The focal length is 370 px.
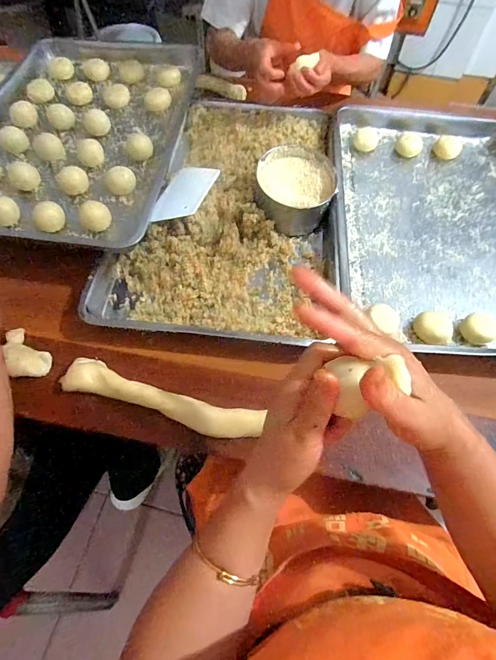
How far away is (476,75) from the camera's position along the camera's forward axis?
1988mm

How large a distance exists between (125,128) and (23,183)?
237 mm

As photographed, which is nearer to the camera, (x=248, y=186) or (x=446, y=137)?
(x=248, y=186)

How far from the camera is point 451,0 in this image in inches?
68.88

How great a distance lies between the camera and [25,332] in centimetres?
56.0

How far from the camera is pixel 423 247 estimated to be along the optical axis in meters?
0.665

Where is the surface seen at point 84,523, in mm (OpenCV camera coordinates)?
(-440, 522, 985)

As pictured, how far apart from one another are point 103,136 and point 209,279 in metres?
0.386

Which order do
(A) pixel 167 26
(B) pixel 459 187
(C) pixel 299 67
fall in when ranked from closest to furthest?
1. (C) pixel 299 67
2. (B) pixel 459 187
3. (A) pixel 167 26

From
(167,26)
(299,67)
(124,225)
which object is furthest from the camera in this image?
(167,26)

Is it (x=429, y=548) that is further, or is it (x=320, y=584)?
(x=429, y=548)

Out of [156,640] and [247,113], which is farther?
[247,113]

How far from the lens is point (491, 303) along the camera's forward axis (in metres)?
0.611

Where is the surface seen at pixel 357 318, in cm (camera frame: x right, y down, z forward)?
(8.5, -0.9, 28.3)

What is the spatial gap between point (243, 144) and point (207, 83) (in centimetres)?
25.2

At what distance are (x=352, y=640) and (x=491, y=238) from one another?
71.0cm

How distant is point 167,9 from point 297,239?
57.56 inches

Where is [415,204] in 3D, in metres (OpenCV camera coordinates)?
(0.334, -0.251, 0.727)

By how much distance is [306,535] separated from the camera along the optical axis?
45.0cm

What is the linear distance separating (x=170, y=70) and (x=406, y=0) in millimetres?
1221

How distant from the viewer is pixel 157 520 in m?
1.024

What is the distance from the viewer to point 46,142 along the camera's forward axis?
666 millimetres

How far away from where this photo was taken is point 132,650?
302 mm
